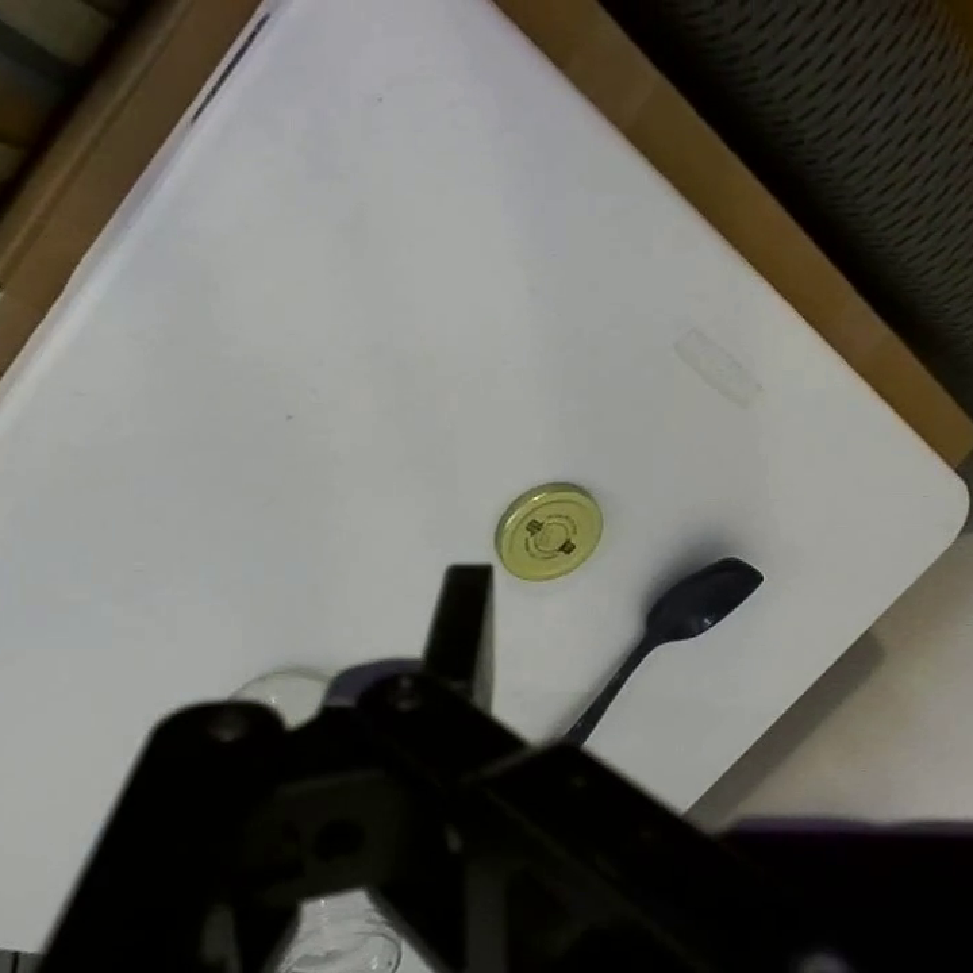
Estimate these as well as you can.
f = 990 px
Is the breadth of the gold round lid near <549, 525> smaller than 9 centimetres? yes
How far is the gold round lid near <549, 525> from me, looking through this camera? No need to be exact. I'd estimate 60 centimetres.
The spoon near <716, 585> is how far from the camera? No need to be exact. It's 68 centimetres away.
